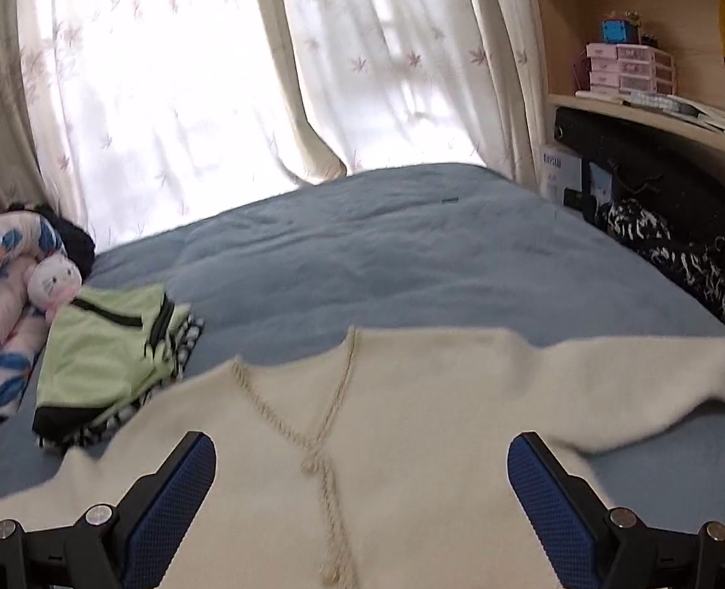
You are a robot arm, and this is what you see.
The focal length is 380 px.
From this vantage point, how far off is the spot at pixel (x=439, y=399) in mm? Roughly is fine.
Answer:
Roughly 424 mm.
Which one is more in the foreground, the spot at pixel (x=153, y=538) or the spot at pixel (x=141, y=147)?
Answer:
The spot at pixel (x=153, y=538).
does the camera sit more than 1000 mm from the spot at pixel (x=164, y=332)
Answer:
No.
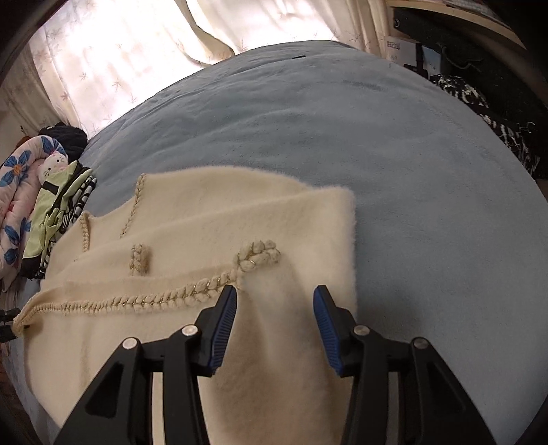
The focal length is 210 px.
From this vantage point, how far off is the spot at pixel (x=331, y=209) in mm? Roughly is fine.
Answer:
Roughly 155 mm.
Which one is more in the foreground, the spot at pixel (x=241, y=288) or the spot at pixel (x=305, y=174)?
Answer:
The spot at pixel (x=241, y=288).
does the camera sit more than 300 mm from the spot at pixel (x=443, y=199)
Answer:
No.
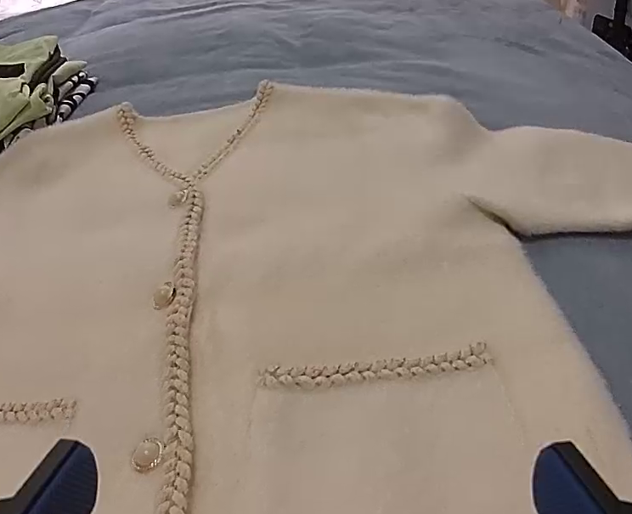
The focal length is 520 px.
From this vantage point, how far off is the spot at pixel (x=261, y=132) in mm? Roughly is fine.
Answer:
Roughly 541 mm.
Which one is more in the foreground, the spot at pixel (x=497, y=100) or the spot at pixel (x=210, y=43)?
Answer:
The spot at pixel (x=497, y=100).
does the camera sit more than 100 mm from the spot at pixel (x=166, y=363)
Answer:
Yes.
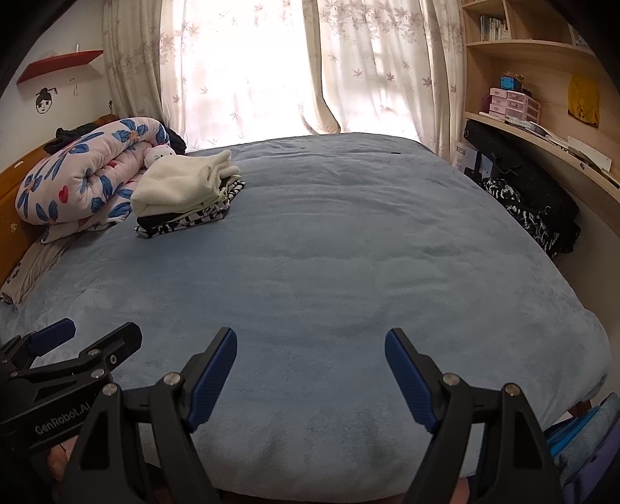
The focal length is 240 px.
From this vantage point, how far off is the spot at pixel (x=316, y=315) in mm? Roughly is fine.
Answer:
Roughly 331 mm.
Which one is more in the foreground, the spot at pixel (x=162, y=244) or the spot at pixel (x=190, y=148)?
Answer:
The spot at pixel (x=162, y=244).
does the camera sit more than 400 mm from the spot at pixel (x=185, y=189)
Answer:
Yes.
